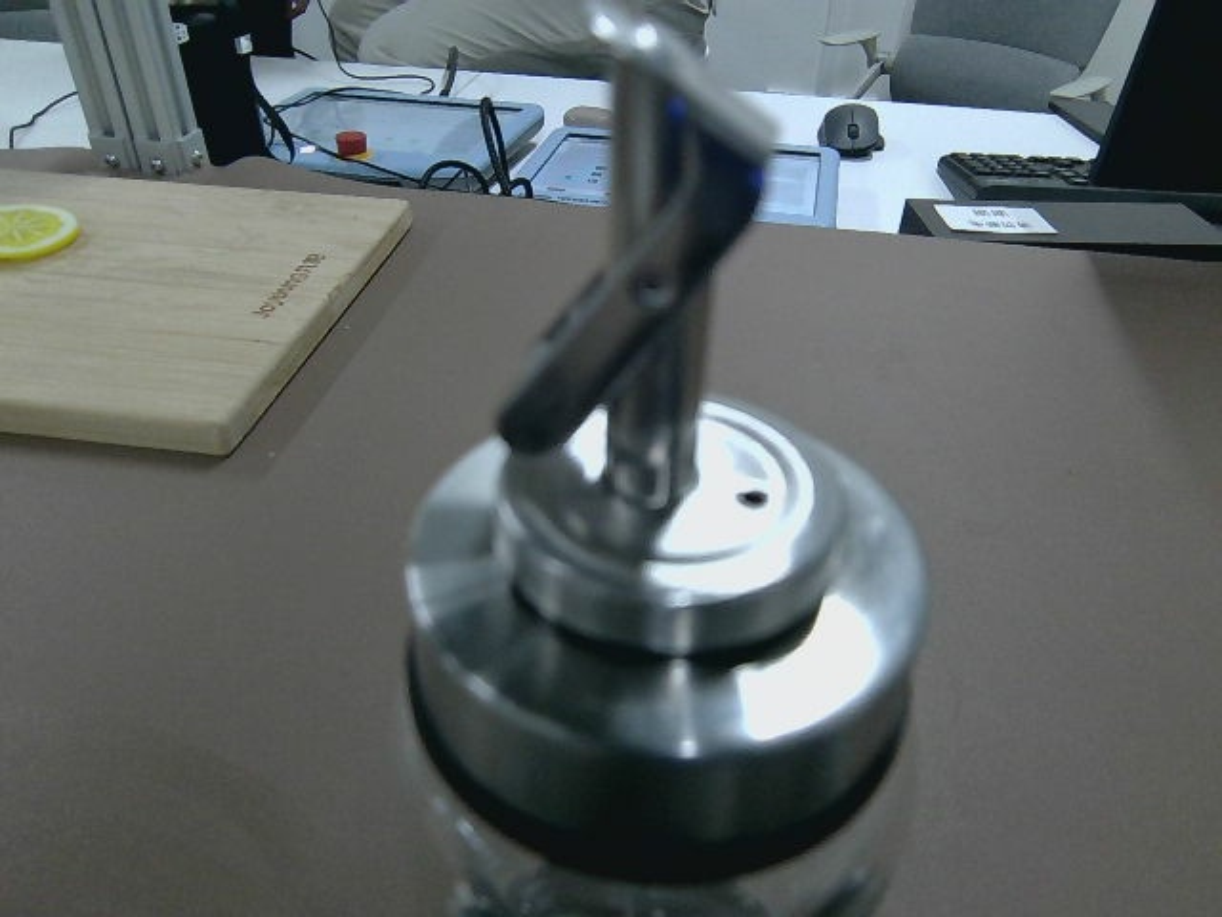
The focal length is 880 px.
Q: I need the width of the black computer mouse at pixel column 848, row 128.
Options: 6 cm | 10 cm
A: 6 cm
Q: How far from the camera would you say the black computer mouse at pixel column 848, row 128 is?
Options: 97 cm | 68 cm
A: 97 cm
